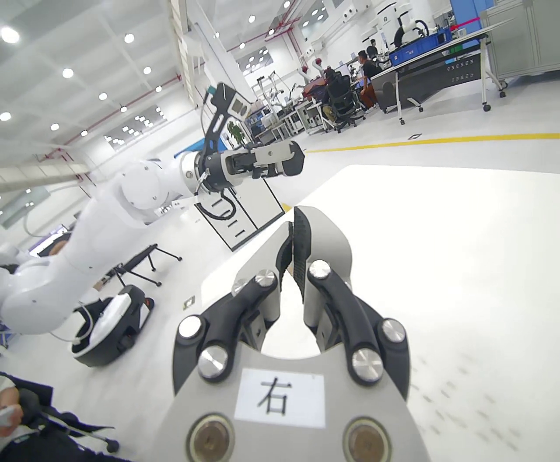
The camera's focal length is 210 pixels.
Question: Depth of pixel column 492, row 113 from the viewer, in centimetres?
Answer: 185.2 cm

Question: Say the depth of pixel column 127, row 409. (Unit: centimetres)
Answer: 103.7 cm

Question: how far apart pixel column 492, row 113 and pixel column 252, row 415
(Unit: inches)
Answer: 112.3 in

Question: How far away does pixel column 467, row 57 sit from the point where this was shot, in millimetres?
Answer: 2001 mm

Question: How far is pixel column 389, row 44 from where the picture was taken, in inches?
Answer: 131.5 in

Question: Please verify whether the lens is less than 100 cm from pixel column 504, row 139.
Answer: nope

